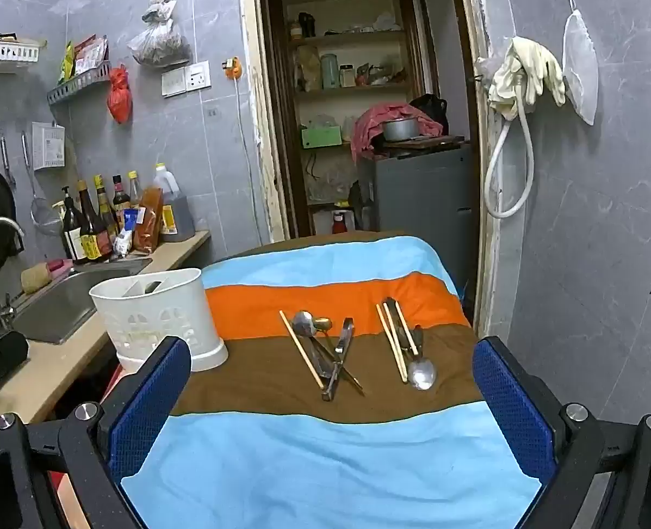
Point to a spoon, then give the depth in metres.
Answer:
(423, 374), 0.359 metres

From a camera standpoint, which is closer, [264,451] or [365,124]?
[264,451]

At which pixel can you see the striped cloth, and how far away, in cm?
(326, 475), 25.4 cm

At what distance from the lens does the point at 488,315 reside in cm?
115.7

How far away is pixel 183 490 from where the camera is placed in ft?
0.78

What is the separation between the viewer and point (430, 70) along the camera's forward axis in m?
1.77

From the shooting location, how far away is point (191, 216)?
41.10 inches

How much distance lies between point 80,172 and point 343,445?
1.27 m

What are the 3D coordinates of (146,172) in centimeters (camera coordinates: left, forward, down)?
(60.9, 98.5, -30.3)

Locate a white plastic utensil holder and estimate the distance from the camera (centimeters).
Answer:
(160,320), 39.1 centimeters

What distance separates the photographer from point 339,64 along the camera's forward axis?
6.534ft

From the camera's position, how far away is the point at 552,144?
732 mm

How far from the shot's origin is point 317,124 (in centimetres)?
210.8

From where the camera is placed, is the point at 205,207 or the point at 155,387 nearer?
the point at 155,387

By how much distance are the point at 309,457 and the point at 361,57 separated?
2.34m

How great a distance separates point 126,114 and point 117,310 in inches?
32.20

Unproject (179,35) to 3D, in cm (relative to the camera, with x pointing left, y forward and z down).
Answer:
(43.9, 75.3, -67.1)

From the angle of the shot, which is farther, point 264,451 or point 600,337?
point 600,337

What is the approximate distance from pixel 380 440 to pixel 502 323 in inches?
42.53

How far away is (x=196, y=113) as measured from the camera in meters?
0.91
